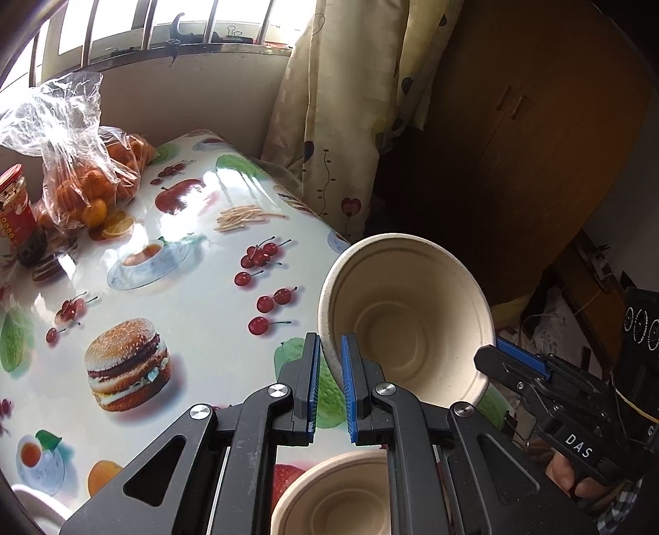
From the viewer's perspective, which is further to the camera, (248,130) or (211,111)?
(248,130)

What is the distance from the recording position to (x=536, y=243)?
0.589 meters

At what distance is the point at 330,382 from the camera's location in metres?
0.214

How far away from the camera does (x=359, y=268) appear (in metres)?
0.162

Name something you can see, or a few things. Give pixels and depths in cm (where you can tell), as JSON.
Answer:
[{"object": "table", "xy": [197, 312], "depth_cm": 22.0}, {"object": "beige paper bowl", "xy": [406, 317], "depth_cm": 18.9}, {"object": "curtain", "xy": [329, 123], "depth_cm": 40.4}, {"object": "red-lidded jar", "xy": [16, 214]}, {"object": "brown cabinet", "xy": [514, 136], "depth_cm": 51.3}]

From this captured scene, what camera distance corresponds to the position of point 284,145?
594 mm

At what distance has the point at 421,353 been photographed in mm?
181

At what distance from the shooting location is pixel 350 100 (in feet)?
1.226

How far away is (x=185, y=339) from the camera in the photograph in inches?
7.88

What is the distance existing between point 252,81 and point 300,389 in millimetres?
662

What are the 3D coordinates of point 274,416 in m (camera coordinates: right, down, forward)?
(-0.017, 0.046, 0.073)

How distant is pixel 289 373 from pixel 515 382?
134mm

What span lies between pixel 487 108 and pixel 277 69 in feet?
2.043

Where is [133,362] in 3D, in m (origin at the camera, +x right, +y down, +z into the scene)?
(-0.174, 0.077, 0.167)

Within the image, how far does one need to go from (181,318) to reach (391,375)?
0.193 metres

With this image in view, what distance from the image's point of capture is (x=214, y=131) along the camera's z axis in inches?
19.65

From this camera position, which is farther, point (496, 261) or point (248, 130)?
point (496, 261)

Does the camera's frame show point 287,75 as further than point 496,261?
No
